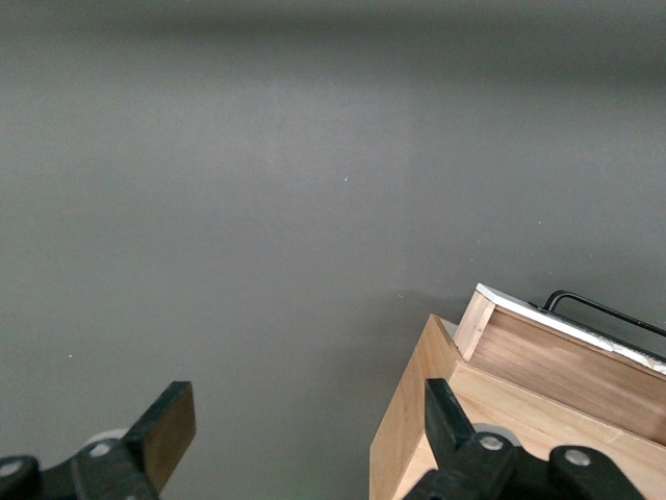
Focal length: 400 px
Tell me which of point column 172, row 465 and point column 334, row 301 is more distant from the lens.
Point column 334, row 301

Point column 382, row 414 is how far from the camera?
67.5 cm

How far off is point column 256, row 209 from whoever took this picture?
65.2 cm

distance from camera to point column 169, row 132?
64.9 cm

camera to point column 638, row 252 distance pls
60.7 cm

